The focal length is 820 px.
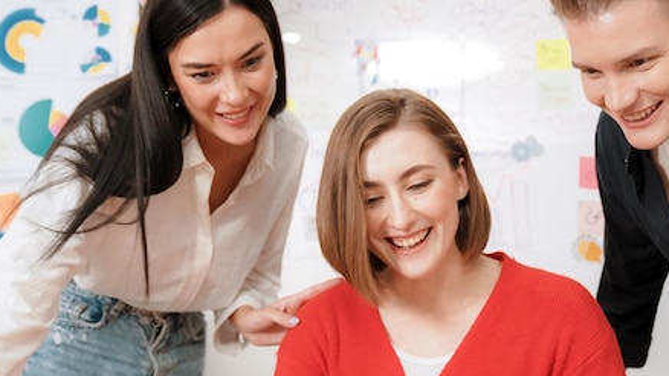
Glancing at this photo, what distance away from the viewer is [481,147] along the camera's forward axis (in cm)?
195

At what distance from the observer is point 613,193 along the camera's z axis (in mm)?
1264

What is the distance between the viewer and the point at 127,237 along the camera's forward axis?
128cm

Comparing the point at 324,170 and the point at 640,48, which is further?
the point at 324,170

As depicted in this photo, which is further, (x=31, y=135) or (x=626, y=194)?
(x=31, y=135)

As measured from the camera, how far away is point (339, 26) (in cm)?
204

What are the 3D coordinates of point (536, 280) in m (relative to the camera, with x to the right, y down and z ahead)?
(0.30, 0.14, 1.18)

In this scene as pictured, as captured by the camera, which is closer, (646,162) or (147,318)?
(646,162)

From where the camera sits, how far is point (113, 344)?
1375 millimetres

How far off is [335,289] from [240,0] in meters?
0.46

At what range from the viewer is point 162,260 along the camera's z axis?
135cm

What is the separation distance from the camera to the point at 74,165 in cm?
117

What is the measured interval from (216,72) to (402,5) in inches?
35.6

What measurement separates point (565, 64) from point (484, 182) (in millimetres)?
343

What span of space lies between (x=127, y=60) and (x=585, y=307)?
56.9 inches

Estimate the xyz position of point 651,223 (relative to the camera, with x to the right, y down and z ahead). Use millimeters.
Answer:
(463, 52, 1169)

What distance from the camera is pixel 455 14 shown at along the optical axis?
2001 millimetres

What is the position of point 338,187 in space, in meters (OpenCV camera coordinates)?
(0.01, 0.00, 1.21)

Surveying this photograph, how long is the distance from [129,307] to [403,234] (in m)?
0.50

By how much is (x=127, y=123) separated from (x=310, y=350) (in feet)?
1.41

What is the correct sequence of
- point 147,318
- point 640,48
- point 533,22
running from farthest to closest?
point 533,22 → point 147,318 → point 640,48

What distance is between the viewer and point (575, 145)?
1.91 meters

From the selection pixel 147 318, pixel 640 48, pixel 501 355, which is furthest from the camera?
pixel 147 318
